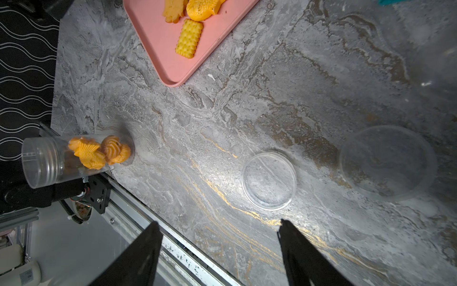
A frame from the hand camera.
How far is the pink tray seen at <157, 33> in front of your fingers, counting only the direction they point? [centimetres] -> 25.5 centimetres
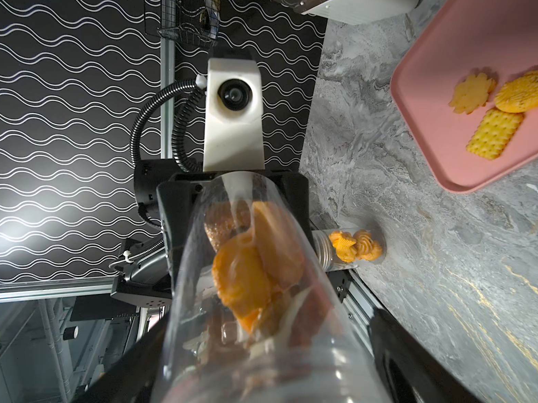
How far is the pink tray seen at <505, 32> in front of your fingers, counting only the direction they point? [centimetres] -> 23.3 centimetres
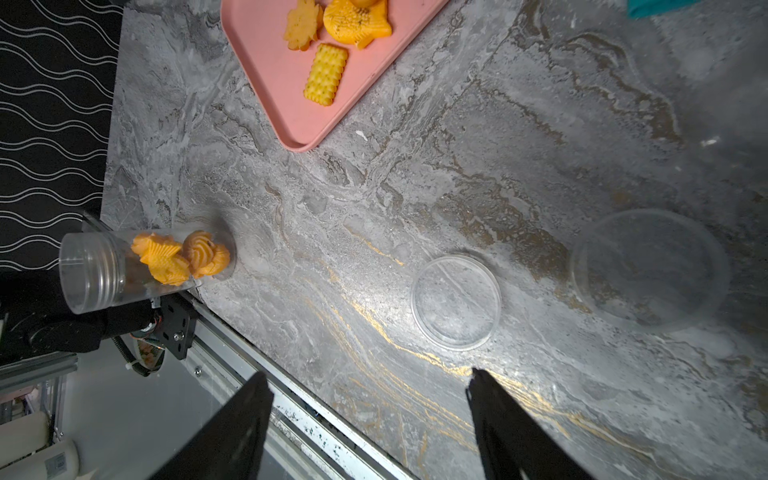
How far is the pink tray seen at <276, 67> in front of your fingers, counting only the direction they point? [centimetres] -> 26.6 centimetres
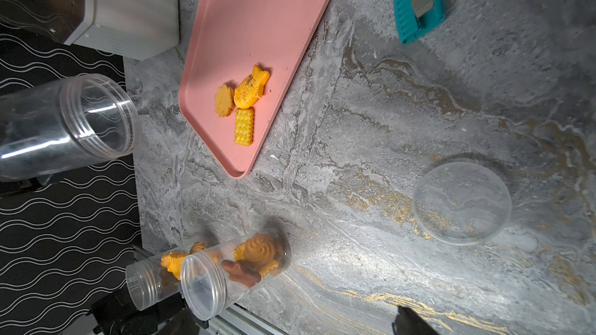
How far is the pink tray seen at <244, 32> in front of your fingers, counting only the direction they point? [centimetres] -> 30.5 centimetres
